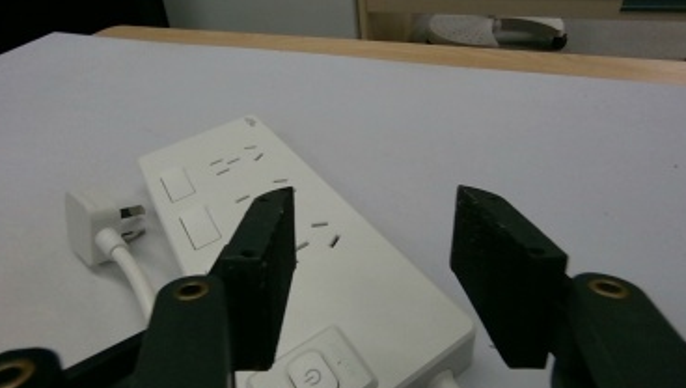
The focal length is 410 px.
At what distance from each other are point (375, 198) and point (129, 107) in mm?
268

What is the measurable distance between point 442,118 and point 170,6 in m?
1.470

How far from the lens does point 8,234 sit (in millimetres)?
253

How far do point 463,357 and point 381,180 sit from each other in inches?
5.09

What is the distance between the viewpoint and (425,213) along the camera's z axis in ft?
0.767

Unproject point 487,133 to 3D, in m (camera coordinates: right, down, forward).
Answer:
(0.104, -0.043, 0.291)

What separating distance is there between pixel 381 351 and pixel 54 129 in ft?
1.187

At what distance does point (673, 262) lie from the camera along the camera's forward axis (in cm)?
19.3

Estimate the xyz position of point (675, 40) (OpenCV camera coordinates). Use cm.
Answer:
(106.8, -49.4, 129.5)

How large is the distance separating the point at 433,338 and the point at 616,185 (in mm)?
165

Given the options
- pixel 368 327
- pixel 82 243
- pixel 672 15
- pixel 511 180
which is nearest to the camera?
pixel 368 327

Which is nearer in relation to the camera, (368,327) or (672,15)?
(368,327)

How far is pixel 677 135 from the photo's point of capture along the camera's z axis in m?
0.269

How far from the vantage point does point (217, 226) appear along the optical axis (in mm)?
204

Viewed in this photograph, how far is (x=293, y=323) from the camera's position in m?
0.159

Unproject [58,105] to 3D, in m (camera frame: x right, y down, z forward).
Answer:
(-0.282, -0.088, 0.397)

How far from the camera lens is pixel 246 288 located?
0.237 feet

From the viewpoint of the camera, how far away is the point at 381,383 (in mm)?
139

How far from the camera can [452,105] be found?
32.4cm

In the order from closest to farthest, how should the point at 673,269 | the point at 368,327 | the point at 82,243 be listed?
1. the point at 368,327
2. the point at 673,269
3. the point at 82,243

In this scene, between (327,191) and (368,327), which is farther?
(327,191)

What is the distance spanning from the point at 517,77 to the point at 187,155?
27.7cm
